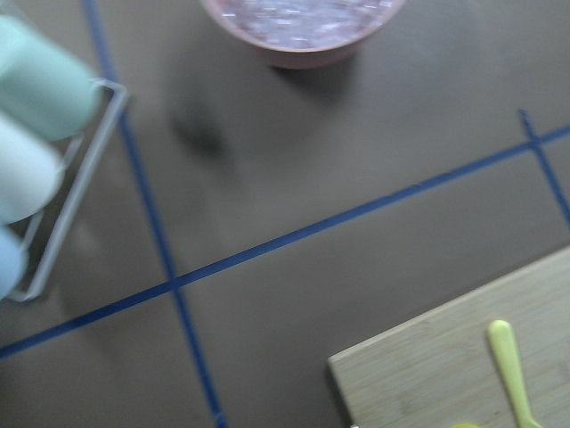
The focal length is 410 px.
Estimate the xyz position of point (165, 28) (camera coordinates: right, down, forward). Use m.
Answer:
(-0.133, -0.208, 0.457)

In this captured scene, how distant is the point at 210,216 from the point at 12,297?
21.3 centimetres

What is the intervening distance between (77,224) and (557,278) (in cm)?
48.6

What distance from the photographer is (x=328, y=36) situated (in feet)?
1.387

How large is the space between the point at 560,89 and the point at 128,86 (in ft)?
1.540

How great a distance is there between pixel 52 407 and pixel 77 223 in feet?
0.593

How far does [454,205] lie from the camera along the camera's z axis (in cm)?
43.1

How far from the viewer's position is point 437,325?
39.8 cm

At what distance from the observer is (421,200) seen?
16.98 inches

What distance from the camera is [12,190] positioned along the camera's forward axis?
1.019 ft

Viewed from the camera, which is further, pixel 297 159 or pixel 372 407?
pixel 297 159

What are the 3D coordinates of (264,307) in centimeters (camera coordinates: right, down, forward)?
(-2.1, 9.1, 41.5)

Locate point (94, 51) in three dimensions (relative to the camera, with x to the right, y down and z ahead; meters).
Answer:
(-0.209, -0.181, 0.453)

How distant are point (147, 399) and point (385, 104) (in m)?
0.385

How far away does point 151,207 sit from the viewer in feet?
1.405

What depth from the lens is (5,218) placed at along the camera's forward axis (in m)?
0.319

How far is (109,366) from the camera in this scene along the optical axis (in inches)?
15.98

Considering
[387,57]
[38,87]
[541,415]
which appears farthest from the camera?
[387,57]

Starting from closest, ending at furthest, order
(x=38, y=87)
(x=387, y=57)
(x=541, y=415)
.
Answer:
1. (x=38, y=87)
2. (x=541, y=415)
3. (x=387, y=57)

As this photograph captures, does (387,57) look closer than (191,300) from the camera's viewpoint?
No

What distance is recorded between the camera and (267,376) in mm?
406

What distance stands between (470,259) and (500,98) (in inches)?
7.05

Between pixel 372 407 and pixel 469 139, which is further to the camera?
pixel 469 139
